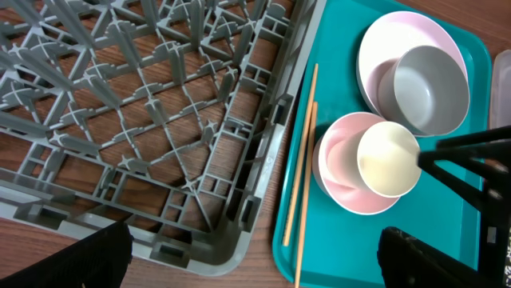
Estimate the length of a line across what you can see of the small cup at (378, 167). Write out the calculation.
Physical size ≈ 7.2 cm
Edge pixels: (360, 131), (393, 197)
Size in pixels = √((393 - 360)² + (197 - 131)²) = 74 px
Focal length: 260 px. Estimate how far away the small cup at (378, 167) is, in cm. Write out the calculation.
Distance from the camera = focal length × physical size / size in pixels = 260 × 7.2 / 74 = 25.3 cm
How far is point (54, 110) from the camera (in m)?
0.265
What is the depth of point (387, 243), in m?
0.090
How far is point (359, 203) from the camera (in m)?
0.307
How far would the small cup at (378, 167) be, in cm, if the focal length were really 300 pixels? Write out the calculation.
Distance from the camera = focal length × physical size / size in pixels = 300 × 7.2 / 74 = 29.2 cm
